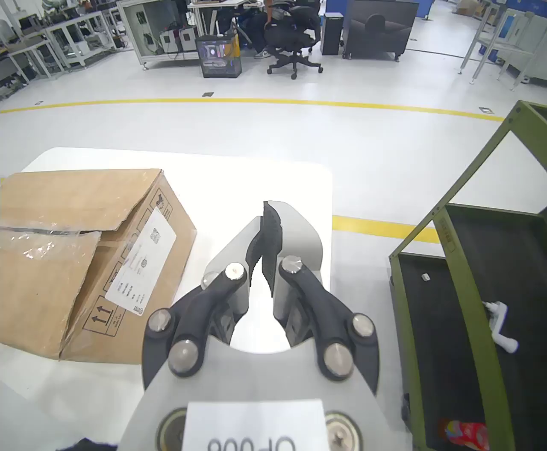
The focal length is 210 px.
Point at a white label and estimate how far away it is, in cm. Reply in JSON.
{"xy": [131, 287], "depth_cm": 25.1}
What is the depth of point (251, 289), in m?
0.35
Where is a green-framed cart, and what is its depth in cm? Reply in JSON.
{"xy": [456, 375], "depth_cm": 58.1}
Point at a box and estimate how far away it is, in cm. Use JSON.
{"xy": [77, 234], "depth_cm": 22.9}
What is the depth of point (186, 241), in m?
0.38
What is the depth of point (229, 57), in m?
2.44
